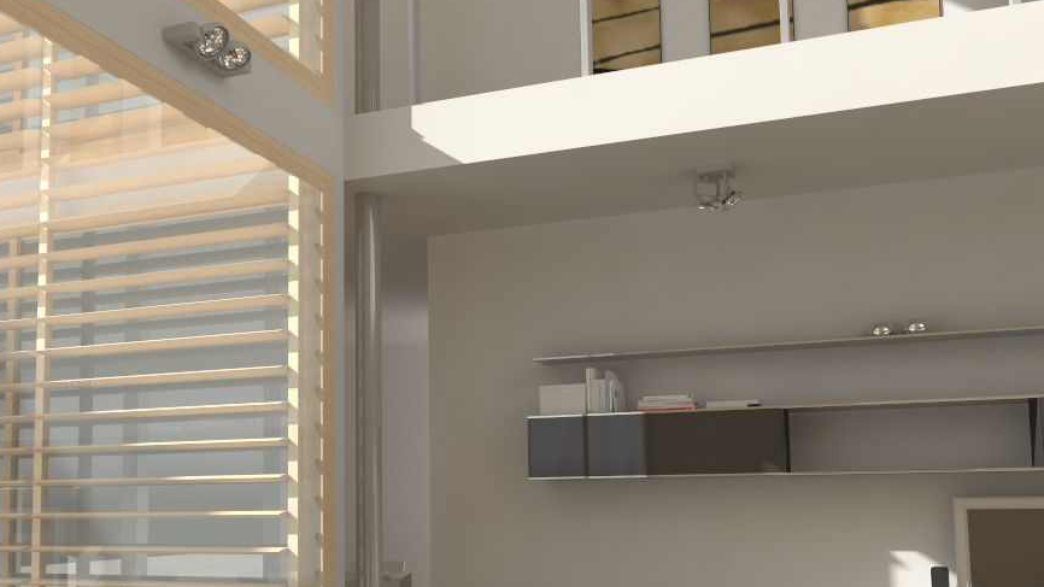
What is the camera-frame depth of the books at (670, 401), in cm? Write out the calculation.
Edges: (638, 402), (695, 401)
True size parallel to the image plane: about 27.5 cm
Size in the image = sqrt((695 - 638)^2 + (402 - 401)^2) = 57 px
Focal length: about 1070 px
Distance from the camera = focal length * true size / size in the image = 1070 * 27.5 / 57 = 516.2 cm
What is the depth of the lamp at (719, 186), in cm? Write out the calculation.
Edges: (694, 194), (742, 194)
True size parallel to the image plane: about 21.3 cm
Size in the image = 742 - 694 = 48 px
Distance from the camera = focal length * true size / size in the image = 1070 * 21.3 / 48 = 474.8 cm
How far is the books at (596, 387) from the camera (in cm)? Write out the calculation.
Edges: (595, 368), (596, 413)
True size parallel to the image plane: about 22.0 cm
Size in the image = sqrt((596 - 595)^2 + (413 - 368)^2) = 45 px
Distance from the camera = focal length * true size / size in the image = 1070 * 22.0 / 45 = 523.1 cm
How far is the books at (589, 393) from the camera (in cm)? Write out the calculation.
Edges: (589, 367), (587, 413)
True size parallel to the image plane: about 22.6 cm
Size in the image = sqrt((589 - 587)^2 + (413 - 367)^2) = 46 px
Distance from the camera = focal length * true size / size in the image = 1070 * 22.6 / 46 = 525.7 cm
